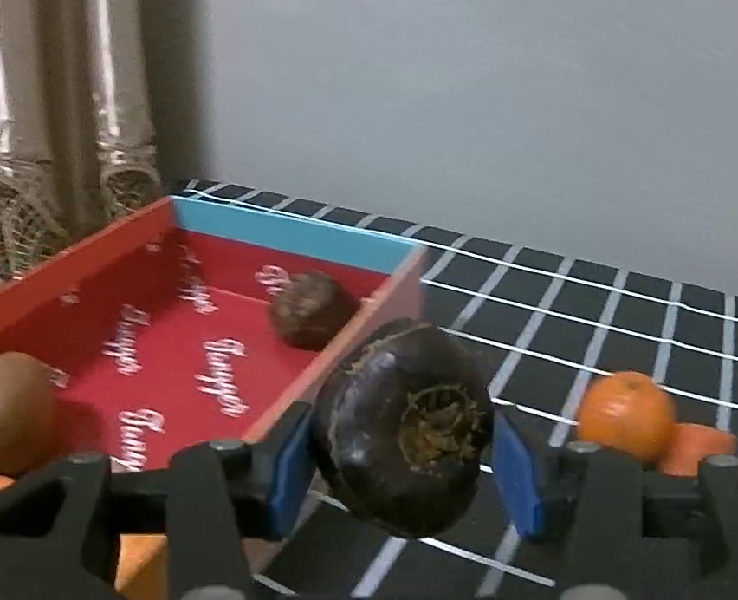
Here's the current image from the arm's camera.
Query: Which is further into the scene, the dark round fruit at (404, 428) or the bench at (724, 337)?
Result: The bench.
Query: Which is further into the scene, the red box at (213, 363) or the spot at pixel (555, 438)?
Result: The red box at (213, 363).
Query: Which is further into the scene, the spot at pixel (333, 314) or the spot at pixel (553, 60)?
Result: The spot at pixel (553, 60).
